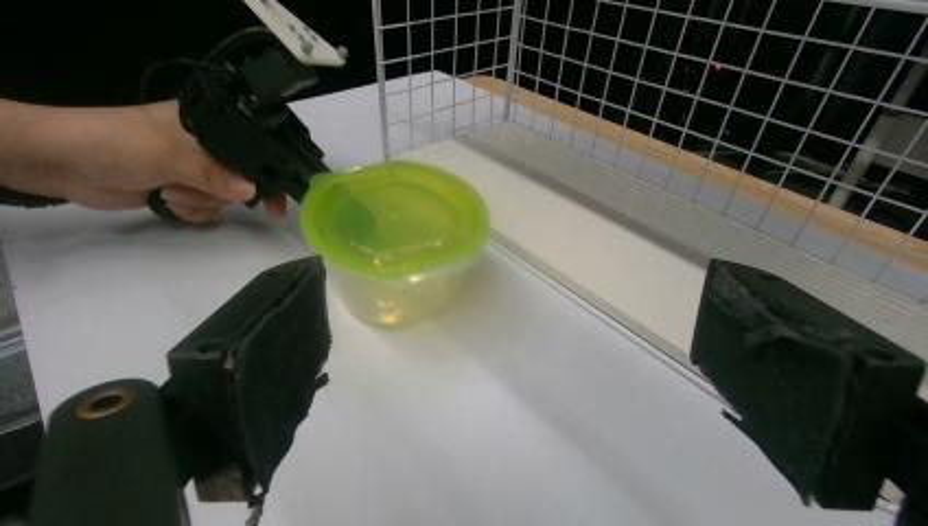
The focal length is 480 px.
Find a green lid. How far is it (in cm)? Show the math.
Location: (395, 218)
Edges: (300, 218), (486, 218)
Span in the image = 486 - 300 = 186 px
True span ≈ 10.7 cm
Distance = focal length · true span / span in the image = 480 · 10.7 / 186 = 27.6 cm
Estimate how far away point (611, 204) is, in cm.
37.7
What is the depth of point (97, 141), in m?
0.277
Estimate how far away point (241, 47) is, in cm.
26.7
